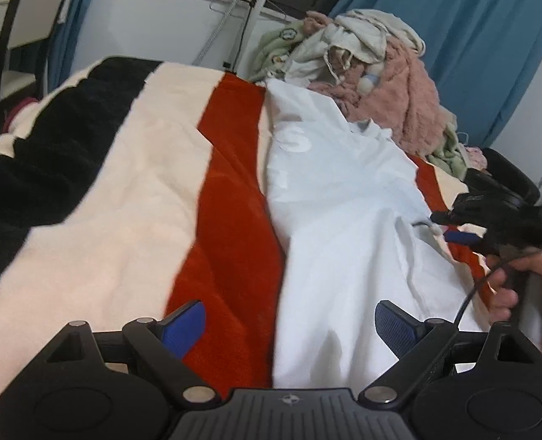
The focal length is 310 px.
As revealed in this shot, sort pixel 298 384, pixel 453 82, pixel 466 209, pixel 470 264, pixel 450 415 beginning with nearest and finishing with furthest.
pixel 450 415 < pixel 298 384 < pixel 466 209 < pixel 470 264 < pixel 453 82

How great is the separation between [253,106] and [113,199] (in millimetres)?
302

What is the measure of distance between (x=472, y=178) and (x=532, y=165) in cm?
77.8

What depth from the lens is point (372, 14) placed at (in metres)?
1.129

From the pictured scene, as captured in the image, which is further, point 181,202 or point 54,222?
point 181,202

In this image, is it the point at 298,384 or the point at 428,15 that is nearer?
the point at 298,384

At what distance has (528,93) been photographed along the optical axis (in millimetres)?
1422

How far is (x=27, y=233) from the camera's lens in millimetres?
140

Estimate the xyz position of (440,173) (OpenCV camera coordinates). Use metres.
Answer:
(0.389, -0.111, 0.637)

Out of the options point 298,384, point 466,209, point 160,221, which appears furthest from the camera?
point 466,209

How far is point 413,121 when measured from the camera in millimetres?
1088

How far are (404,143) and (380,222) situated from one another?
992mm

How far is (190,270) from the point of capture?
185 millimetres

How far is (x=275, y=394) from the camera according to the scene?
59mm

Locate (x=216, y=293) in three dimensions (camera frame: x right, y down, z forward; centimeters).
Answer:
(-3.3, 4.4, 18.2)

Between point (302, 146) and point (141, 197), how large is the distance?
0.727 feet

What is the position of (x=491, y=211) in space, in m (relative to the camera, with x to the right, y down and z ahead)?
(0.227, -0.011, 0.263)

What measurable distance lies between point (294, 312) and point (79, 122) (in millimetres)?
243

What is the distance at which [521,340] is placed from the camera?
6.6cm

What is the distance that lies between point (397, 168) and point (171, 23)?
139.7cm

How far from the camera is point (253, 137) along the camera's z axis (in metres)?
0.374

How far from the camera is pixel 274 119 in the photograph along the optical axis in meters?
0.427

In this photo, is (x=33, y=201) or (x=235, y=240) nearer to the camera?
(x=33, y=201)
